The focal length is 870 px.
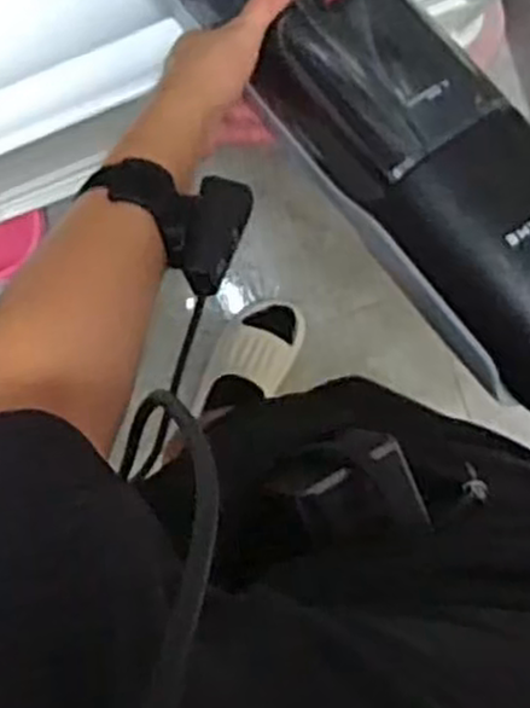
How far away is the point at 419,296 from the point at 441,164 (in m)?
0.090

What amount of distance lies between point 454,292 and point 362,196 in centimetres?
9.2

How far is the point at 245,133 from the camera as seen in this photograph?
70.7 cm

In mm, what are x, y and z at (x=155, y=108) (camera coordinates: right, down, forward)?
(-74, -164, 572)

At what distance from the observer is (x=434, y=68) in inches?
24.81

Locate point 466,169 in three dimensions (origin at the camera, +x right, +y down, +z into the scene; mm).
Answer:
(128, -121, 600)

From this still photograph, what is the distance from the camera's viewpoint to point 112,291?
1.572ft

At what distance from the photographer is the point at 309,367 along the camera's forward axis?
1.522 m

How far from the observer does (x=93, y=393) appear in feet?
1.439

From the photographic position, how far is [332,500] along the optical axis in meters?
0.381

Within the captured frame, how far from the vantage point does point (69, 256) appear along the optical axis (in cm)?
46.0

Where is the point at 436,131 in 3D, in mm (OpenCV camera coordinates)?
(111, -150, 610)

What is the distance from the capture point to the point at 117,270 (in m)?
0.489

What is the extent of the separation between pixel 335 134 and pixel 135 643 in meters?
0.403

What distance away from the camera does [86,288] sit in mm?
460

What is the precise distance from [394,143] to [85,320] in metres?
0.276

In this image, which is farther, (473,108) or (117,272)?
(473,108)

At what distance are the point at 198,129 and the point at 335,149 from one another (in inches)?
4.27

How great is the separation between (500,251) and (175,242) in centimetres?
21.3
